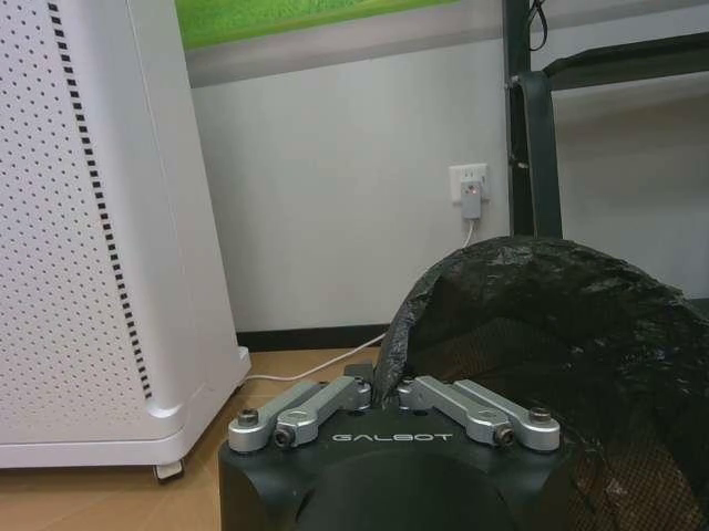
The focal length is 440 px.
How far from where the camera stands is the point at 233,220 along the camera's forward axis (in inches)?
43.03

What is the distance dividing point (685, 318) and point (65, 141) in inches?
25.88

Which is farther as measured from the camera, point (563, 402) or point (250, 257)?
point (250, 257)

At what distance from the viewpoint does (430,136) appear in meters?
0.97

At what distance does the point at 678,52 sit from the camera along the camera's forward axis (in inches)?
24.76

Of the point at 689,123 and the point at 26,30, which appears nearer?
the point at 26,30

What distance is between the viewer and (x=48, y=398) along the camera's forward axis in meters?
0.65

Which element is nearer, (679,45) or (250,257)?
(679,45)

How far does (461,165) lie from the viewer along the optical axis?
98.1 cm

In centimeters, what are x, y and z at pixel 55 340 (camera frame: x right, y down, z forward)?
(-43.0, 9.6, 62.2)

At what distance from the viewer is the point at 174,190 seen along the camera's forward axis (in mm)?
698

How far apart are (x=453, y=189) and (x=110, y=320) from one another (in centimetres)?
73.1

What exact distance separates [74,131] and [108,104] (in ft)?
0.18

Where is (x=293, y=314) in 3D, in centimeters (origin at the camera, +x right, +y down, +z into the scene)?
(-16.1, 10.8, 113.9)

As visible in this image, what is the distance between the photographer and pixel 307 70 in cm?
97.6

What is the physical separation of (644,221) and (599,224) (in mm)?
93

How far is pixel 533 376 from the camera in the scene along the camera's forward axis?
0.27m

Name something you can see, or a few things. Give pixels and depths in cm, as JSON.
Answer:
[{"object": "white perforated appliance", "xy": [101, 221], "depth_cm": 57.0}, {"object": "wall socket", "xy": [458, 181], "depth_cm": 98.4}, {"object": "bin", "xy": [554, 321], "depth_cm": 25.6}]
